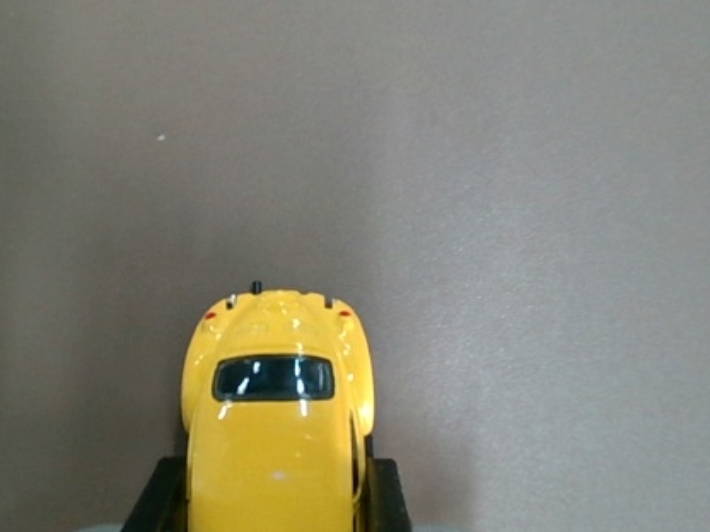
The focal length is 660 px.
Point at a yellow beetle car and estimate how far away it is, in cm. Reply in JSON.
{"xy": [275, 391], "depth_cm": 13.6}
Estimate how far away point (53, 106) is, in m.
0.182
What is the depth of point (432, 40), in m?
0.183
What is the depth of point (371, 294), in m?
0.175
